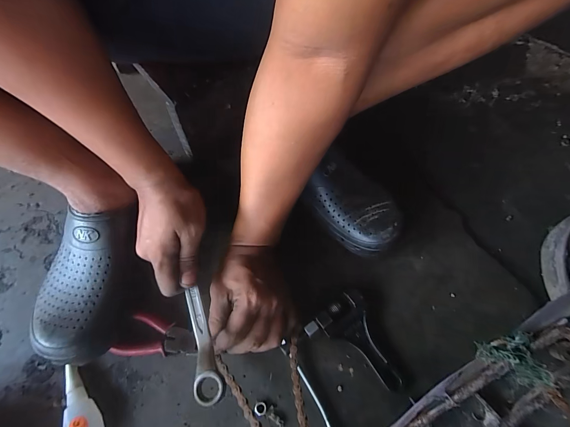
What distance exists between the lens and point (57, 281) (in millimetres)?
323

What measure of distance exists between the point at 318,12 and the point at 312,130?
93 mm

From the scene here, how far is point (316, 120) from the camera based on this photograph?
0.26 metres

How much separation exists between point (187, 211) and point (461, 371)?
0.942 ft

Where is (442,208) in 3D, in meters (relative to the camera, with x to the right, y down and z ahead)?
(0.236, -0.008, 0.457)

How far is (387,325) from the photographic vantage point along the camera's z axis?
364 mm

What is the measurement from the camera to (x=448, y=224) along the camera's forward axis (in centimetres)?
44.1

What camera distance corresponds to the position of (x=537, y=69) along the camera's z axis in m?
0.59

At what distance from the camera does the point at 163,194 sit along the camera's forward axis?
0.30 m

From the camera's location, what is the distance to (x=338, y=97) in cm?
24.8

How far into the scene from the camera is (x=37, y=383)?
0.32 meters

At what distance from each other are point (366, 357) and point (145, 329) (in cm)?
25.7

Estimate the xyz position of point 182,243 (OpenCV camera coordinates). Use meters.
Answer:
(-0.102, 0.030, 0.298)

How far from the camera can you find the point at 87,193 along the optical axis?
0.32 m

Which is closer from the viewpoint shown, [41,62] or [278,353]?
[41,62]

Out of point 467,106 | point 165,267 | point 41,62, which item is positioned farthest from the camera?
point 467,106

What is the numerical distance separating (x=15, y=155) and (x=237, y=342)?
283 millimetres

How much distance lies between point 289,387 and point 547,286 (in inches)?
11.70

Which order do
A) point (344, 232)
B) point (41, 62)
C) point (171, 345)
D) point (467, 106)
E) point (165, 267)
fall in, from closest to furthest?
point (41, 62)
point (165, 267)
point (171, 345)
point (344, 232)
point (467, 106)

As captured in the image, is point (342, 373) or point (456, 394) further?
point (342, 373)

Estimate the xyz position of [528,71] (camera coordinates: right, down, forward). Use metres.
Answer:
(0.467, -0.272, 0.589)

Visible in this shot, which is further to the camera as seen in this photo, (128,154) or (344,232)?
(344,232)

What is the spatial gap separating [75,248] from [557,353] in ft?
1.53
